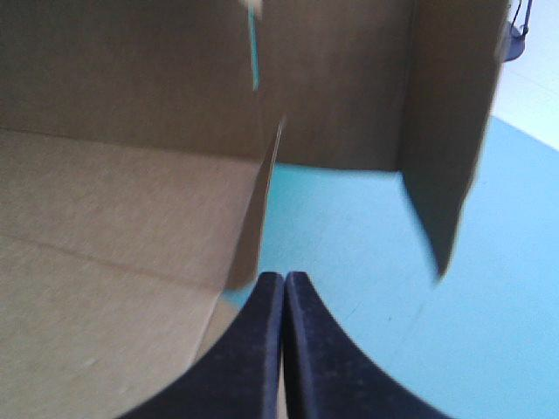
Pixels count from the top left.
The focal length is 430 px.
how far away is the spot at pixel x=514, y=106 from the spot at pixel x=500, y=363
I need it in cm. Somewhere around 44.9 cm.
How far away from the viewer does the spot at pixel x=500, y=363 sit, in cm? The camera is 44.5 cm from the spot at pixel x=500, y=363.
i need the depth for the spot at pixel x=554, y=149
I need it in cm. Looks like 66.3 cm.
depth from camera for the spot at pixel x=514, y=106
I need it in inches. 28.3 in or so.
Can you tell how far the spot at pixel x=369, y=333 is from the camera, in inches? Depth: 17.2 in.
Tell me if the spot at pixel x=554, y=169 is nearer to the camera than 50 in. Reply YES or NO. YES
